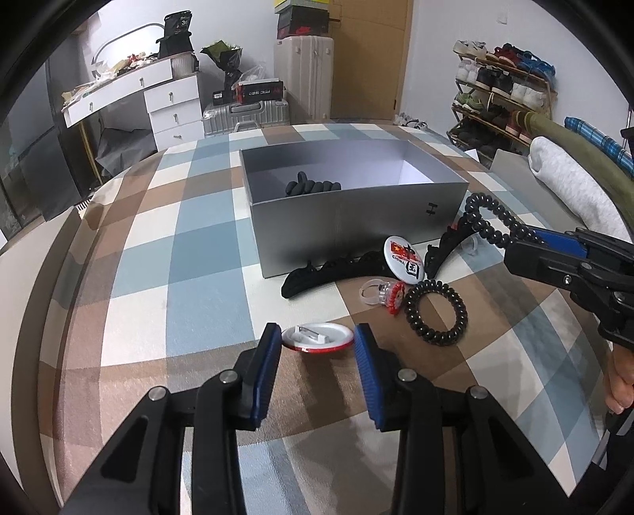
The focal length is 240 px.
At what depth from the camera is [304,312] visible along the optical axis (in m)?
0.160

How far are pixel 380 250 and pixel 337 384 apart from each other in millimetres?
106

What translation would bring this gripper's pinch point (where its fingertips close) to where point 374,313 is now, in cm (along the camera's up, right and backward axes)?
(0.6, 3.9, -3.0)

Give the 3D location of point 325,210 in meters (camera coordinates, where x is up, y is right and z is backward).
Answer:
(0.037, 0.005, -0.148)

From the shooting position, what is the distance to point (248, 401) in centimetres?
6.8

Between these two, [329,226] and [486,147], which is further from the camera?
[486,147]

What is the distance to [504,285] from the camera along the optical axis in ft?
0.598

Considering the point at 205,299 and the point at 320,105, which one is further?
the point at 320,105

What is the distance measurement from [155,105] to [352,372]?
1618mm

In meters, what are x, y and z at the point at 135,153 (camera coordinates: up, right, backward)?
(0.765, -1.180, -1.119)

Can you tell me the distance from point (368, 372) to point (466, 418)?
0.041 metres

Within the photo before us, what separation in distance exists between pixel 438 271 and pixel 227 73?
5.921 feet

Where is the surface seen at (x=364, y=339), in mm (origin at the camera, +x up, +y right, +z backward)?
(-30, 21, -103)

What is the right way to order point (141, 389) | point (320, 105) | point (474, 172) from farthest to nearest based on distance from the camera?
point (320, 105) > point (474, 172) > point (141, 389)

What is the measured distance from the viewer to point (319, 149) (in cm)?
21.1

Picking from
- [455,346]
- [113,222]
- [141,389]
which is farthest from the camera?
[113,222]

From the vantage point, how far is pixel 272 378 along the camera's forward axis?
87 mm

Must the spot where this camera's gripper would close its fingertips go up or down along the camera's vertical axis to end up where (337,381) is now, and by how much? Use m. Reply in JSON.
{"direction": "down", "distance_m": 0.029}

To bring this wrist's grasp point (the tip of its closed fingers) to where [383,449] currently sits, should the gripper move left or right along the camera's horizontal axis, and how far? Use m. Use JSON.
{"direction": "right", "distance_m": 0.036}

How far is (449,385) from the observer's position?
0.126 meters

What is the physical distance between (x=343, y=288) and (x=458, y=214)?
0.184 meters

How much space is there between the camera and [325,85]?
1.198m

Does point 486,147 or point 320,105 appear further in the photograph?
point 320,105

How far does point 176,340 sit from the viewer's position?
0.138 m

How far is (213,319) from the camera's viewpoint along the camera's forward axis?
152 mm

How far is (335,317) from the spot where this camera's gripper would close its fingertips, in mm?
30
